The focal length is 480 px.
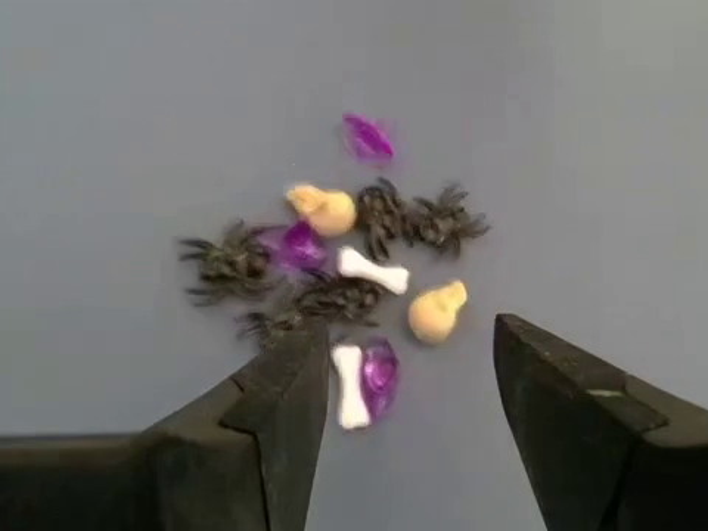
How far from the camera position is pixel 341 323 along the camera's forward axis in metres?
0.157

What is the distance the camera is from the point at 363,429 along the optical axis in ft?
0.484

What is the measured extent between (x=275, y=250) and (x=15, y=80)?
0.103 metres

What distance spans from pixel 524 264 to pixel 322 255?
80 millimetres

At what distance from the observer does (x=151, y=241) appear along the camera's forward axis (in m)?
0.152

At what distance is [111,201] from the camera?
0.154m

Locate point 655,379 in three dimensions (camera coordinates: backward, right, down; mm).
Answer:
(-180, 116, 44)

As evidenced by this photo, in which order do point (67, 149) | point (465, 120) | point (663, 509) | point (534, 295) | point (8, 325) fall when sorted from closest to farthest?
point (663, 509) → point (8, 325) → point (67, 149) → point (534, 295) → point (465, 120)

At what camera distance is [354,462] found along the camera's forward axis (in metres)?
0.144

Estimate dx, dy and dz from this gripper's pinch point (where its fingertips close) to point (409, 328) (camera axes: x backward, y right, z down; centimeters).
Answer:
(-5.4, 0.6, 0.3)

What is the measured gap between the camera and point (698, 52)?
0.266 meters

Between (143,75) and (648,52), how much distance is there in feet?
0.830

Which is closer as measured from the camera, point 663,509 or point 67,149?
point 663,509

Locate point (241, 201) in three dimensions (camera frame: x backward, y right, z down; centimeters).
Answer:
(-16.4, -3.8, -2.2)

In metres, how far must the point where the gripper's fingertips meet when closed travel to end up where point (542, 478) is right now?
0.038

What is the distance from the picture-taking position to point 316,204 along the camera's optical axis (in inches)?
6.23

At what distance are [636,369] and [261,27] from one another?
0.199 m

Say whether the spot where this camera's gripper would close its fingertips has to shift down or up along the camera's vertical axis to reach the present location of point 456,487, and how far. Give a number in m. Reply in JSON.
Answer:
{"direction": "down", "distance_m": 0.051}

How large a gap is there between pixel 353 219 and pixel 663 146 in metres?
0.170

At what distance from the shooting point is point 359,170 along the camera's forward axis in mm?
181

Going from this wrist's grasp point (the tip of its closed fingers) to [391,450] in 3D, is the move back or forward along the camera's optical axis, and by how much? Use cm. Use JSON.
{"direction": "forward", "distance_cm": 3.8}

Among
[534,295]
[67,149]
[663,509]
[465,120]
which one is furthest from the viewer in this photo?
[465,120]

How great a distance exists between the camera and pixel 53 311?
138 mm

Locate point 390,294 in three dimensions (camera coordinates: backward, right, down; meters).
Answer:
(-0.166, 0.013, 0.010)

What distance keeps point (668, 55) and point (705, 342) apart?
0.164 metres

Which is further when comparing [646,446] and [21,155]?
[21,155]

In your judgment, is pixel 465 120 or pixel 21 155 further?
pixel 465 120
